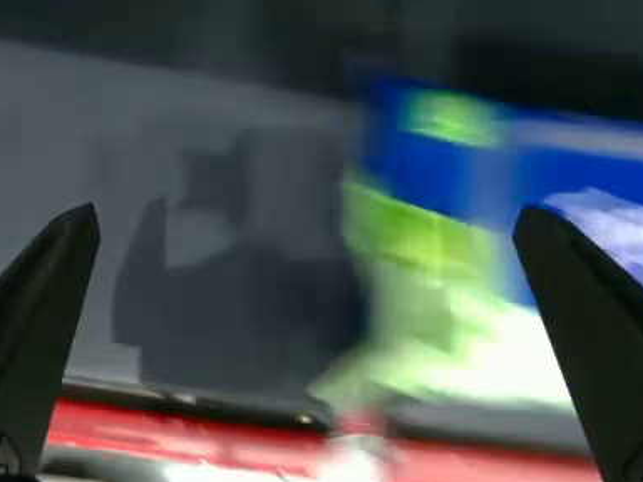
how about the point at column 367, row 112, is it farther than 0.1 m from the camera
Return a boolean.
True
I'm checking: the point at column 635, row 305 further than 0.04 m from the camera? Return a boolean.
True
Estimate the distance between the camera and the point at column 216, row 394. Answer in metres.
Approximately 0.206 m.
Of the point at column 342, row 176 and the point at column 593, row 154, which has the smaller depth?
The point at column 593, row 154.
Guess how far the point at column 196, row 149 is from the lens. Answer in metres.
Approximately 0.229 m.
